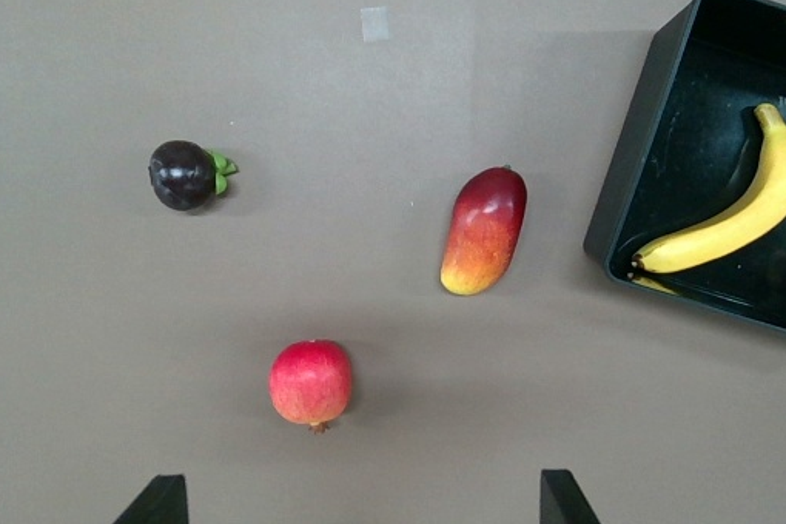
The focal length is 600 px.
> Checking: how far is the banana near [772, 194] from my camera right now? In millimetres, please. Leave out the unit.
533
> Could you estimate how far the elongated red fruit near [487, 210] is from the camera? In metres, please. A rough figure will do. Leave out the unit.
0.52
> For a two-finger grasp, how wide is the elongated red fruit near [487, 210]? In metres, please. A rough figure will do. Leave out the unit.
0.06
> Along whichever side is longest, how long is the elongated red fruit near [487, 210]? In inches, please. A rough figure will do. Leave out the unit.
5
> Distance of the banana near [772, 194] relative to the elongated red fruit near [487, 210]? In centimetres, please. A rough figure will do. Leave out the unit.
26
